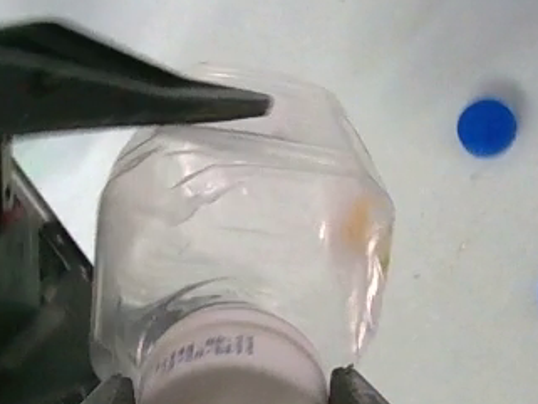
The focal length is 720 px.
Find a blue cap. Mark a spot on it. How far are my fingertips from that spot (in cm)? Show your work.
Where the fingertips would meet: pixel (233, 383), depth ~ 14.9 cm
Blue cap: pixel (486, 126), depth ~ 38.5 cm
Ahead = object depth - fingertip depth = 38.5 - 14.9 = 23.6 cm
Right of the fingertips ~ 13.4 cm
Down from the fingertips ~ -10.9 cm
Distance = sqrt(ahead**2 + right**2 + down**2) = sqrt(23.6**2 + 13.4**2 + (-10.9)**2) = 29.2 cm
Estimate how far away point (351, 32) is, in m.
0.432
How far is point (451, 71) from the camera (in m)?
0.404
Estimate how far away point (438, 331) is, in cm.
40.1
